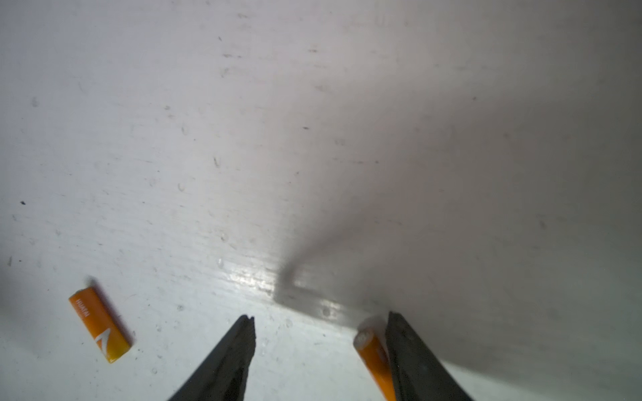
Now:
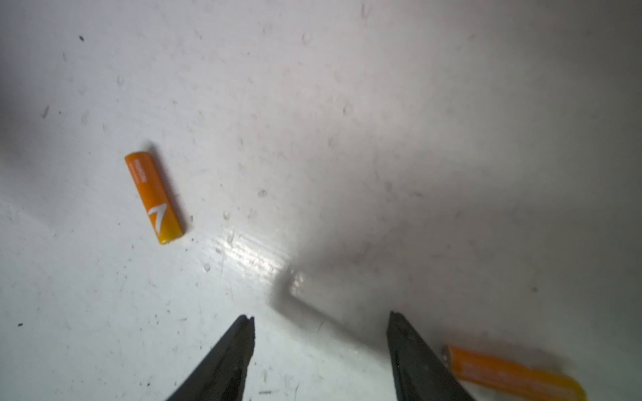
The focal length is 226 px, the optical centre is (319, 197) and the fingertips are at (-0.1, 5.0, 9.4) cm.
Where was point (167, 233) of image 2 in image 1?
[113, 353]
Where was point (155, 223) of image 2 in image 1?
[102, 348]
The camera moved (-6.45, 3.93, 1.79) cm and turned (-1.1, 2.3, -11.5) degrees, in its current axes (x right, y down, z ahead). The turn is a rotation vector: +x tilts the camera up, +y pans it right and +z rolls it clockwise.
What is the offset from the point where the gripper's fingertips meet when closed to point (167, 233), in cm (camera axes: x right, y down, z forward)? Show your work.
Match in image 1: (113, 353)
Lens distortion: small
With the camera's turn undone = (113, 353) rotated by (1.1, -2.3, 11.5) degrees = (70, 307)
Parallax in x = 70 − 167 = -97 px
Pixels from centre = 70 − 319 = -249 px
Depth = (focal length × move right − pixels from centre × move ahead) ÷ parallax = (226 × (-6.45) − (-249) × 1.79) ÷ (-97) = (-1457.7 − (-445.71)) ÷ (-97) = -1011.99 ÷ (-97) = 10.4 cm
Right of the camera = (x − centre x) × depth ÷ focal length = (167 − 319) × 10.4 ÷ 226 = -7.0 cm
Down from the camera = (y − centre y) × depth ÷ focal length = (233 − 197) × 10.4 ÷ 226 = 1.7 cm
From the fingertips = (right, down, depth) − fingertips = (-7.0, 1.7, 10.4) − (-0.1, 5.0, 9.4) = (-6.9, -3.3, 1.0) cm
Would the fingertips close on that exact spot? no
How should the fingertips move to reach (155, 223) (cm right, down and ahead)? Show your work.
Match in image 1: (102, 348)
Lens distortion: small
With the camera's turn undone = (102, 348) rotated by (1.1, -2.3, 11.5) degrees = (60, 300)
Parallax in x = 60 − 155 = -95 px
Pixels from centre = 60 − 319 = -259 px
Depth = (focal length × move right − pixels from centre × move ahead) ÷ parallax = (226 × (-6.45) − (-259) × 1.79) ÷ (-95) = (-1457.7 − (-463.61)) ÷ (-95) = -994.09 ÷ (-95) = 10.5 cm
Right of the camera = (x − centre x) × depth ÷ focal length = (155 − 319) × 10.5 ÷ 226 = -7.6 cm
Down from the camera = (y − centre y) × depth ÷ focal length = (223 − 197) × 10.5 ÷ 226 = 1.2 cm
From the fingertips = (right, down, depth) − fingertips = (-7.6, 1.2, 10.5) − (-0.1, 5.0, 9.4) = (-7.5, -3.8, 1.1) cm
Would the fingertips close on that exact spot? no
